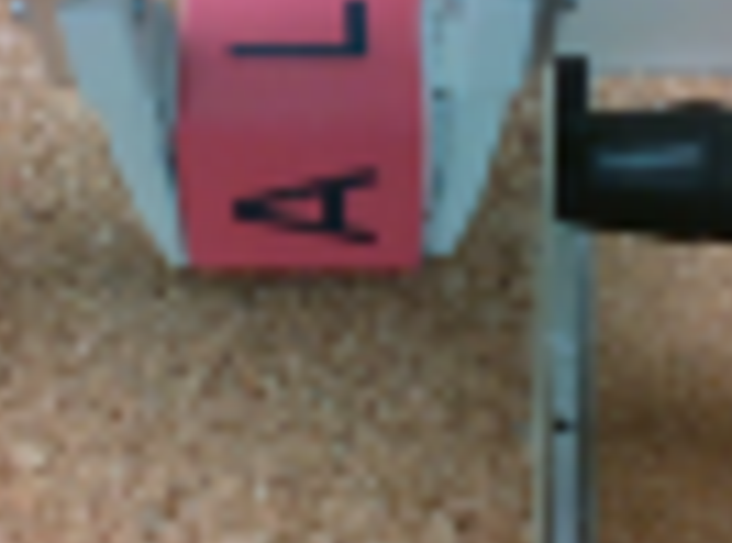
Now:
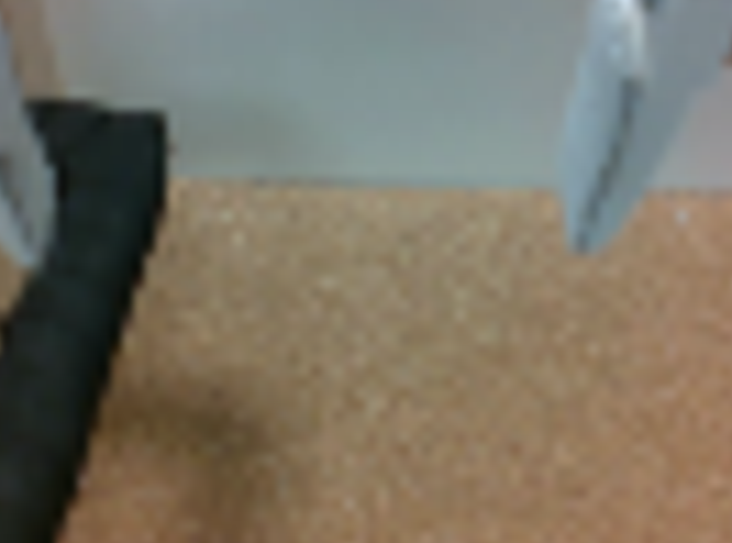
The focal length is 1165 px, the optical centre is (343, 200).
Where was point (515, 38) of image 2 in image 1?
out of view
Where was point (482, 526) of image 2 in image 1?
out of view
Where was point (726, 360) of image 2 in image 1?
out of view
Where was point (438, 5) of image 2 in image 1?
out of view
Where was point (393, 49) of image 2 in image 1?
out of view
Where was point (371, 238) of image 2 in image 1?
out of view
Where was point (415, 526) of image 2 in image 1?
out of view
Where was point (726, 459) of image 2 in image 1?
out of view
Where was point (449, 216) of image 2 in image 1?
out of view
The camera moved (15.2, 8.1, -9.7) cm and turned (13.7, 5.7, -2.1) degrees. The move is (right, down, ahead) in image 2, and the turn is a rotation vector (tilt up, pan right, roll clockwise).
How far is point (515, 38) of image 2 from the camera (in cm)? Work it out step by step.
In image 1: out of view, so can't triangulate
Depth ≈ 53.2 cm
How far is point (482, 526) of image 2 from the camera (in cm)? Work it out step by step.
In image 1: out of view, so can't triangulate
Depth ≈ 43.2 cm
